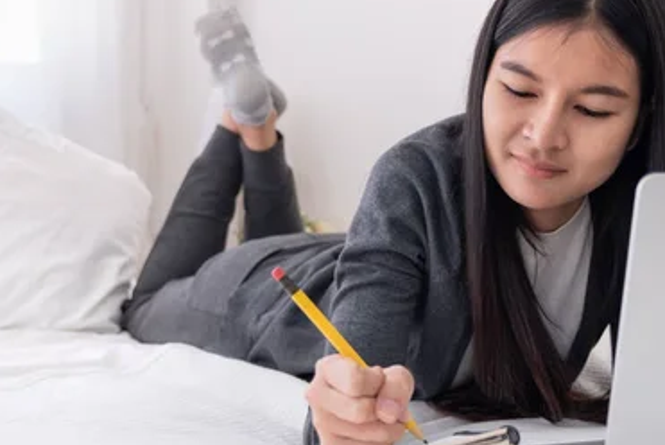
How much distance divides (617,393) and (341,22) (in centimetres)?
198

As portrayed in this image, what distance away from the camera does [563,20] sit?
1069 mm

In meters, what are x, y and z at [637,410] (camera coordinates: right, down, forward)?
(0.19, 0.12, 0.77)

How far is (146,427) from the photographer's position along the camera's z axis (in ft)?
3.58

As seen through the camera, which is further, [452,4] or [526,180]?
[452,4]

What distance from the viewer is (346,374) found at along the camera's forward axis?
0.87m

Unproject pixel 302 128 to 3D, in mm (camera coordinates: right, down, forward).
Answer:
(-69, -213, 2784)

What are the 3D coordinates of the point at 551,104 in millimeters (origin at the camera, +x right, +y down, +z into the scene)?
(189, -101, 1051)

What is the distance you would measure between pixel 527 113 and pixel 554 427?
30 cm

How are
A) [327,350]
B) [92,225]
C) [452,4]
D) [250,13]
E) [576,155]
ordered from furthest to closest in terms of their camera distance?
[250,13] > [452,4] > [92,225] > [327,350] > [576,155]

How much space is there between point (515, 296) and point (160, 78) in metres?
1.76

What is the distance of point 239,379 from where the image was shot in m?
1.35

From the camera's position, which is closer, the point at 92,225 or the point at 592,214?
the point at 592,214

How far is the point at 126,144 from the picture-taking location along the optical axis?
2.71 meters

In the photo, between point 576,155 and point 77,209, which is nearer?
point 576,155

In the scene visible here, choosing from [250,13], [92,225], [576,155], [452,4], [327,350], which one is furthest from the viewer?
[250,13]

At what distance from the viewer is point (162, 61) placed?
2789 millimetres

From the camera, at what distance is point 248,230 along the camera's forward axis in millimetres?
2167

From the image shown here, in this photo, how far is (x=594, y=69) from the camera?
1056 millimetres

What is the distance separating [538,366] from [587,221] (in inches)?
6.7

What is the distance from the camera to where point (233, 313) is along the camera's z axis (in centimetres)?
167

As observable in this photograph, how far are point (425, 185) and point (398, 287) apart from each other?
4.3 inches

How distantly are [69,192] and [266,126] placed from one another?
0.36 meters
